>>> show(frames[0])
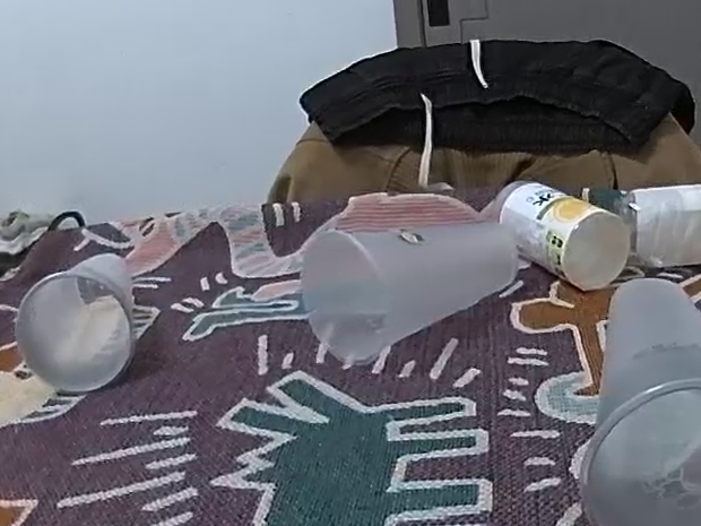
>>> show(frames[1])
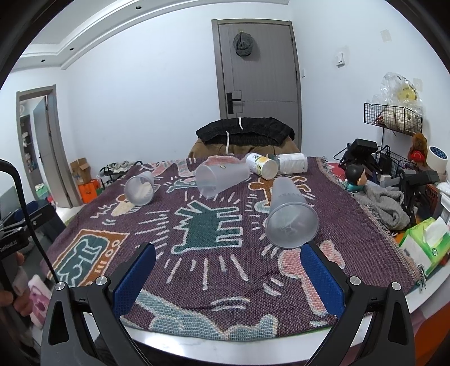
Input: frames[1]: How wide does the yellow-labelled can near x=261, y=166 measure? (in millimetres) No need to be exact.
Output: 58 mm
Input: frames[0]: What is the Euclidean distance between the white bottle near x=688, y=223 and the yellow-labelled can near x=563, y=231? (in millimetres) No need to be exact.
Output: 107 mm
